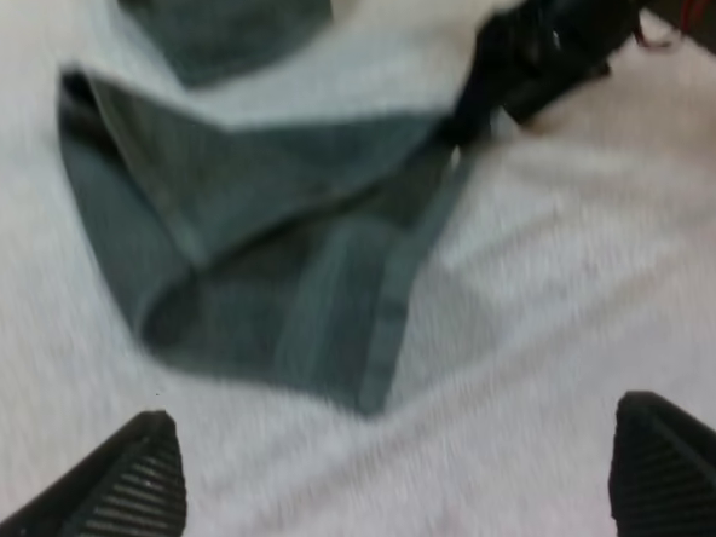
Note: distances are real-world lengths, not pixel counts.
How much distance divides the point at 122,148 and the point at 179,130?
4.0 cm

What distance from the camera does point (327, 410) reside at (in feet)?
1.224

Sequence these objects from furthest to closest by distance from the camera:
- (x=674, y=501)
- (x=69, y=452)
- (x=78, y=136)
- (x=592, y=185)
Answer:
(x=592, y=185), (x=78, y=136), (x=69, y=452), (x=674, y=501)

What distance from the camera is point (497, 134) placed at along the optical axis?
0.526m

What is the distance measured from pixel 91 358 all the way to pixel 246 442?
88 mm

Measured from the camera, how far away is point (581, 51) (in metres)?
0.451

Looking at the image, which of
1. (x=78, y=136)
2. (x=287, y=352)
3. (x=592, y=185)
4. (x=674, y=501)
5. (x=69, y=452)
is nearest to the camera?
(x=674, y=501)

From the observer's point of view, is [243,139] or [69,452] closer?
[69,452]

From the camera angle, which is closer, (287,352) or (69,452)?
(69,452)

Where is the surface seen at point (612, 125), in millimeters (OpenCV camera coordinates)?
(191, -108, 556)

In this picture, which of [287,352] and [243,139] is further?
[243,139]

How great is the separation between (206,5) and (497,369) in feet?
1.093

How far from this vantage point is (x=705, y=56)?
2.091 feet

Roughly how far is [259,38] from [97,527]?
501 millimetres

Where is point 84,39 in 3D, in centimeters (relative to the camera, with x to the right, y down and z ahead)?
(-19.0, -15.9, 51.8)

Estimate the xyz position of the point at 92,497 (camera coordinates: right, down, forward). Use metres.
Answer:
(-0.027, 0.023, 0.076)

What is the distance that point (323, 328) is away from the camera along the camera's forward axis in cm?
40.0

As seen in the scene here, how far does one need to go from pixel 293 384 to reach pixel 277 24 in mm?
295

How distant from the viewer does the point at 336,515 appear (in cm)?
34.2

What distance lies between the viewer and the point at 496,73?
1.562 ft

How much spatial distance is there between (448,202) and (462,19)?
21.2cm

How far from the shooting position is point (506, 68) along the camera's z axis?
0.471 metres

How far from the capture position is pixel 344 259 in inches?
17.03
